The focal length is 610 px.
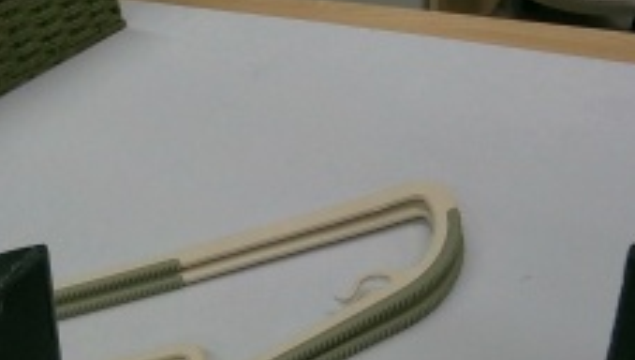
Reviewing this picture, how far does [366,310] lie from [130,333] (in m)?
0.104

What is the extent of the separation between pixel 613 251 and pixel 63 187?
0.298 meters

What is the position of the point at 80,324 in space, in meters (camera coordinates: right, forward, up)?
(-0.109, 0.269, -0.066)

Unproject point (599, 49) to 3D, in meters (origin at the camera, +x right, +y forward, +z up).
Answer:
(0.209, 0.477, 0.096)

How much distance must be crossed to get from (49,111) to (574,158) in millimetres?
354

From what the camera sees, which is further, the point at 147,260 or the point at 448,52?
the point at 448,52

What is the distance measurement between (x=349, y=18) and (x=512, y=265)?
0.358m

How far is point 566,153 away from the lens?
1.121ft

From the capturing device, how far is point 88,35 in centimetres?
53.1

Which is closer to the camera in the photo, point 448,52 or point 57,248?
point 57,248

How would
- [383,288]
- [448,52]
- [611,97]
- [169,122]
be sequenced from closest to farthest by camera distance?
[383,288] < [611,97] < [169,122] < [448,52]

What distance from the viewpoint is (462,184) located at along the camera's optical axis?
32.7 cm

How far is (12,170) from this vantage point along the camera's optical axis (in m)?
0.383

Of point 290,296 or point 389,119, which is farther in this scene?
point 389,119

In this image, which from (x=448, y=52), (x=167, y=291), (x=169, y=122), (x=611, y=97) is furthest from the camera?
(x=448, y=52)

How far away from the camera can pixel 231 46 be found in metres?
0.504

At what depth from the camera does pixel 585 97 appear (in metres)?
0.386

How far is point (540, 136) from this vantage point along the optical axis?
0.356 m

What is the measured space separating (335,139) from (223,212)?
8.9 cm

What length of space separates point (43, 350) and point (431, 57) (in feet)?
1.319

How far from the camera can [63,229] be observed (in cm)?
32.7

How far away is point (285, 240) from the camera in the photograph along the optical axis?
299 mm

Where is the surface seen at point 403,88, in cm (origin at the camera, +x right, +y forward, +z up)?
(5.6, 41.8, 6.0)
